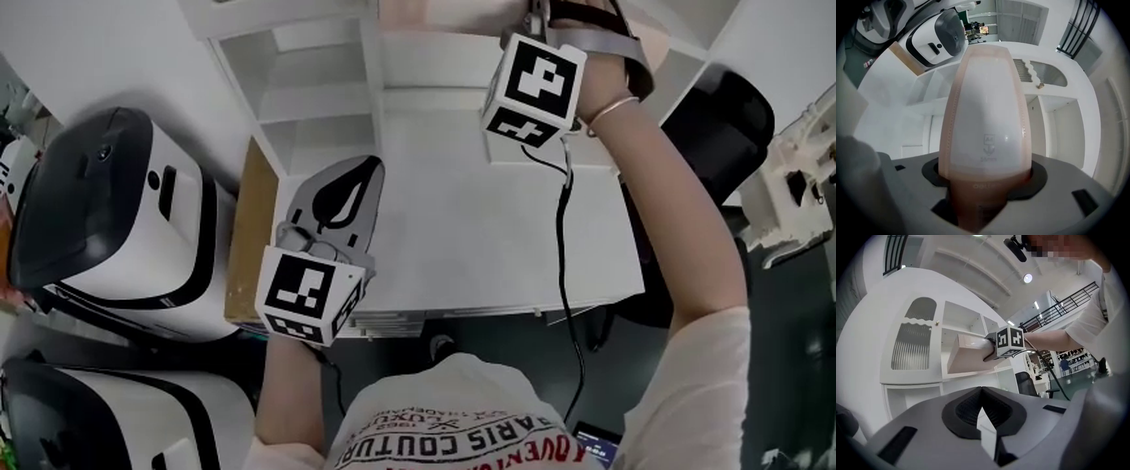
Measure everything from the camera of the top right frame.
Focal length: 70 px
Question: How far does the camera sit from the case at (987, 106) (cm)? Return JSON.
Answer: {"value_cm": 8.3}

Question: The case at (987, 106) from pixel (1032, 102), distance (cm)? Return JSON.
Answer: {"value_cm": 29.1}

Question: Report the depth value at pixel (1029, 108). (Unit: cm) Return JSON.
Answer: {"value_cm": 30.7}

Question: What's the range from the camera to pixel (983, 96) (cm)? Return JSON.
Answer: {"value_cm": 8.6}

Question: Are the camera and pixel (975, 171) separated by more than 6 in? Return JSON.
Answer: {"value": false}

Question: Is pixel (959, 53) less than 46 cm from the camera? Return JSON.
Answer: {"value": false}

